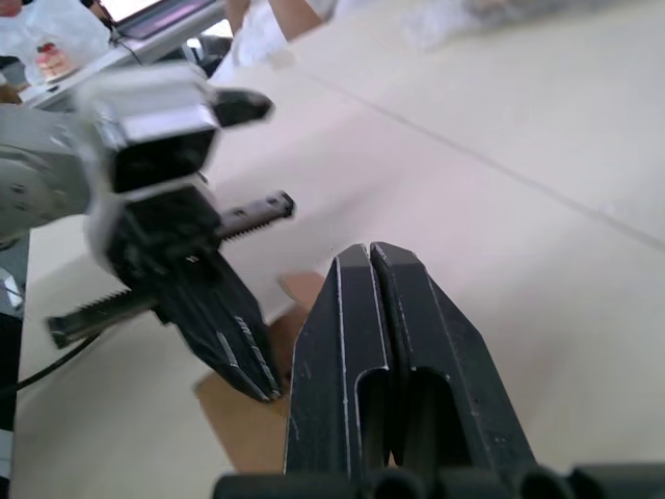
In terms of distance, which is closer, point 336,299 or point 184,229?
point 336,299

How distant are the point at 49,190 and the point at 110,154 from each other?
113mm

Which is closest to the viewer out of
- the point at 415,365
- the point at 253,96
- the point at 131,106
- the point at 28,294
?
the point at 415,365

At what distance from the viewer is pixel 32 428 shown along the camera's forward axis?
280mm

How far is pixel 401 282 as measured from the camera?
74 millimetres

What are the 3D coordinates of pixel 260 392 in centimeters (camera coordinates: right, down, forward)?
(-2.5, 5.2, 14.4)

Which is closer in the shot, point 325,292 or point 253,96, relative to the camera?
point 325,292

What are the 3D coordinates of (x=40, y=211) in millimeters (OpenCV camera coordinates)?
(-165, -19, 231)

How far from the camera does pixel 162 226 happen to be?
0.578 feet

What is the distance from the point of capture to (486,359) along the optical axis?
63 mm

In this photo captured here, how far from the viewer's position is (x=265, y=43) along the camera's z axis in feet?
2.946

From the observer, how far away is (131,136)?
14.0 centimetres

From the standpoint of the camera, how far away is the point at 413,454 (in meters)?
0.064

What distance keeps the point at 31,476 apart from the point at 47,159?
0.651 feet

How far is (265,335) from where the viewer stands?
0.528ft

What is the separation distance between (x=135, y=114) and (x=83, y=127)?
0.023 metres

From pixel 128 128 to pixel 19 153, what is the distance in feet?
0.376

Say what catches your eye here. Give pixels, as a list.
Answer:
- box (244, 426)
